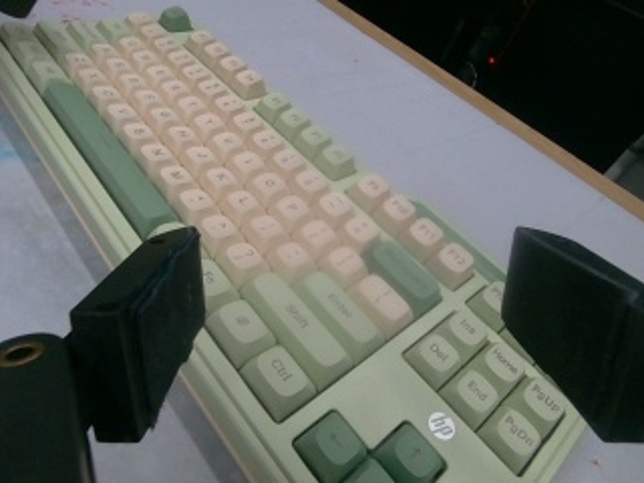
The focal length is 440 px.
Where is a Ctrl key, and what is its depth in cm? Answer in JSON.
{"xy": [276, 379], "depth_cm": 14.9}
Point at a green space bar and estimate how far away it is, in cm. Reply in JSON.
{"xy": [137, 198], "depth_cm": 19.1}
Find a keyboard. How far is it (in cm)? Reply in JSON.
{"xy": [363, 377], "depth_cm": 16.4}
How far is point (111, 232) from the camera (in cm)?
18.5
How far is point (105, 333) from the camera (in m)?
0.06
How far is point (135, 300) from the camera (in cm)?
6.8
